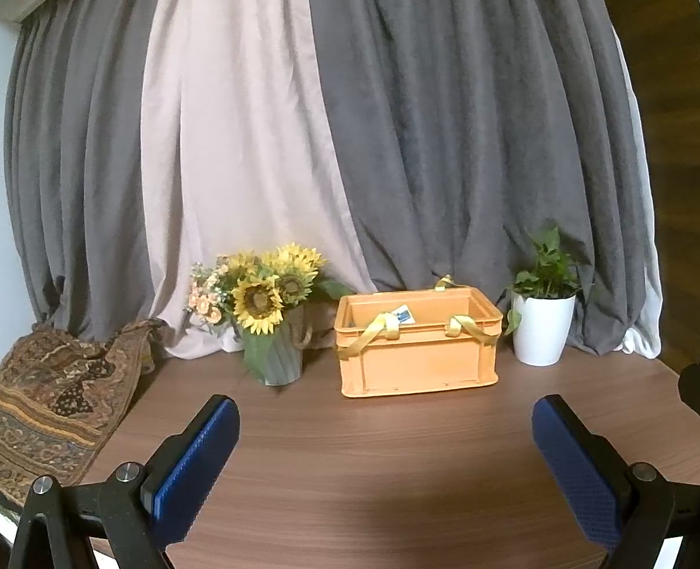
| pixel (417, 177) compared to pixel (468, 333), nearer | pixel (468, 333) |
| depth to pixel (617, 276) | 22.6 inches |
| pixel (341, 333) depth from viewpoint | 22.8 inches |
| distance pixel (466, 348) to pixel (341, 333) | 8.6 inches |
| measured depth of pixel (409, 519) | 13.9 inches |
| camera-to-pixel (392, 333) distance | 22.1 inches |
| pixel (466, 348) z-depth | 23.1 inches |
